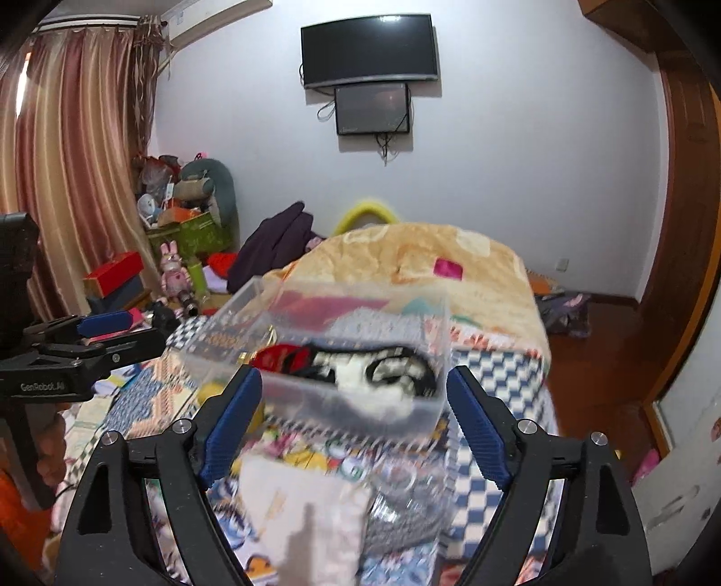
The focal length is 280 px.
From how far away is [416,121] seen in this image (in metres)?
1.241

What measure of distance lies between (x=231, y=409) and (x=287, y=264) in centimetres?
85.0

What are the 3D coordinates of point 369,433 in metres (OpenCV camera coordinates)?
(0.016, 0.119, 0.227)

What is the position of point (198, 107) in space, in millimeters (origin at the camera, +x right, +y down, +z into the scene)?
(-1077, -1343, 1380)

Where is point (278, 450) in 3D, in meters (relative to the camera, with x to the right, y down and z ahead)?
(-0.063, 0.130, 0.208)

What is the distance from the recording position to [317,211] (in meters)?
1.640

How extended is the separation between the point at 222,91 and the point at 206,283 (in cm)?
134.9

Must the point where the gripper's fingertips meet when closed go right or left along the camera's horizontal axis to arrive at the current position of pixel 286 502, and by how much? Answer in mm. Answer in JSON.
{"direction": "left", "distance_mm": 47}

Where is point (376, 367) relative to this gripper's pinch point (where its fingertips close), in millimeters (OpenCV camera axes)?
(23, 32, 146)

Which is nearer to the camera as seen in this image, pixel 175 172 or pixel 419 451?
pixel 419 451

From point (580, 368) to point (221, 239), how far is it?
2.242 meters

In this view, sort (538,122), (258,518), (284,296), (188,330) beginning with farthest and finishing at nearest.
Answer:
1. (538,122)
2. (188,330)
3. (284,296)
4. (258,518)

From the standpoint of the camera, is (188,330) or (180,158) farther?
(180,158)

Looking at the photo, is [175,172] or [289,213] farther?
[175,172]

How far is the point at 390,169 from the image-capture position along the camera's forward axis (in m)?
1.420

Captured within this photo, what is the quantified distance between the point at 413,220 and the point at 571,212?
3.352ft

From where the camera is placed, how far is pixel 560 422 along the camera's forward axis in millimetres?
809

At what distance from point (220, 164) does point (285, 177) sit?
0.468m

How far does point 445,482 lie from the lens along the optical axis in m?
0.187

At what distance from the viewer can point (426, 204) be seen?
4.830 ft

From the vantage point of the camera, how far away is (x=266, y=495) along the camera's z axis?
160mm

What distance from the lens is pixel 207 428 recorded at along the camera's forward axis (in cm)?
7.1

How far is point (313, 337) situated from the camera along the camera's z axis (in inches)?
14.41

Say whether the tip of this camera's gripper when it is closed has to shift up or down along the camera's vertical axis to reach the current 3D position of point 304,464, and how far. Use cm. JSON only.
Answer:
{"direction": "down", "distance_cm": 10.1}

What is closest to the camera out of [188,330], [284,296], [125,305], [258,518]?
[258,518]

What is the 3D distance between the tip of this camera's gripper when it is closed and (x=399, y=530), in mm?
127

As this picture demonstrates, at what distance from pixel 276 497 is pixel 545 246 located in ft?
5.958
